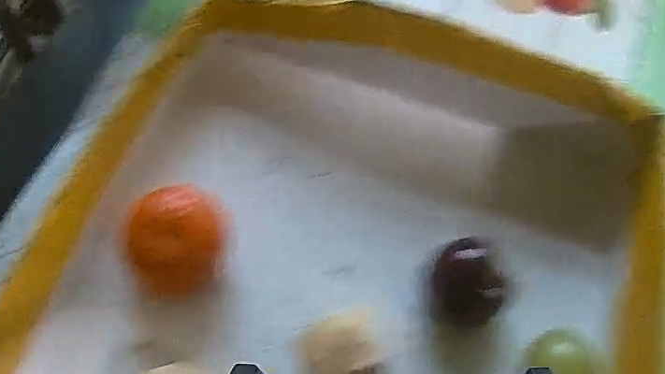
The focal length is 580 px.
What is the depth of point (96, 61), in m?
0.243
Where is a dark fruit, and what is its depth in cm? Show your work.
Position in the image: (467, 285)
Endpoints: (468, 237), (468, 326)
Span in pixels = 326 - 237 = 89 px
Actual span ~ 2.9 cm
Depth = focal length * actual span / span in pixels = 580 * 2.9 / 89 = 18.9 cm
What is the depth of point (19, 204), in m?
0.191
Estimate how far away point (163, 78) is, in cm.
19.9
